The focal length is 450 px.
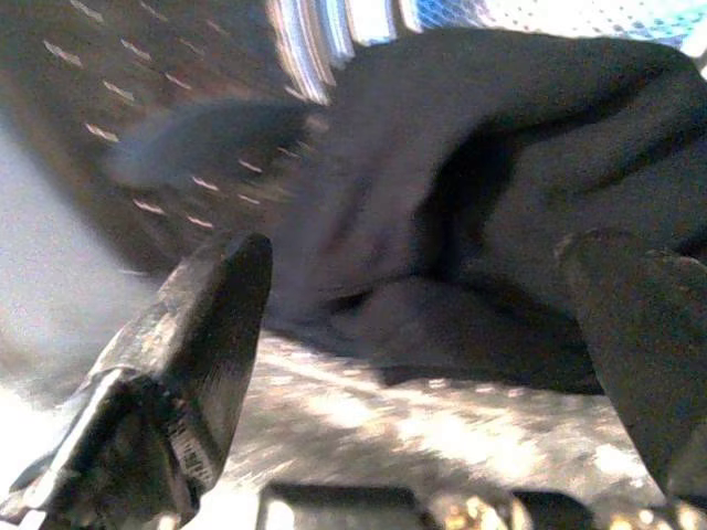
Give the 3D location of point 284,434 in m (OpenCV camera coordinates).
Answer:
(-0.022, 0.062, 0.150)

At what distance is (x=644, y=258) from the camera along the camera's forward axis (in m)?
0.077

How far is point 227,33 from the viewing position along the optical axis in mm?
497

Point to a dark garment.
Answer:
(519, 211)

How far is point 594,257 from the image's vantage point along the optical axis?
87 millimetres

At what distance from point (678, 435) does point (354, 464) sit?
9.2cm

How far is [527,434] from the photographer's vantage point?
0.444 feet

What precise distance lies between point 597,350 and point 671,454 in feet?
0.079

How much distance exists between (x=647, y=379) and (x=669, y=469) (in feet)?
0.044

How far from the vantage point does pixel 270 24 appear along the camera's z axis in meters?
0.514

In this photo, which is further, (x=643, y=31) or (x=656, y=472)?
(x=643, y=31)

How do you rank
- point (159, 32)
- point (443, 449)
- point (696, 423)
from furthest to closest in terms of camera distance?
point (159, 32) > point (443, 449) > point (696, 423)

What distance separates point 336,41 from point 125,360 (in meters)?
0.540

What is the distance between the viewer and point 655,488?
65mm

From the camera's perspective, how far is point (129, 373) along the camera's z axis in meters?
0.056

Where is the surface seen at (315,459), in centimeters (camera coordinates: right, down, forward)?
(-1.1, 6.5, 13.8)

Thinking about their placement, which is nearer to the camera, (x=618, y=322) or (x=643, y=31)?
(x=618, y=322)

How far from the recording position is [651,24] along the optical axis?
0.434 m
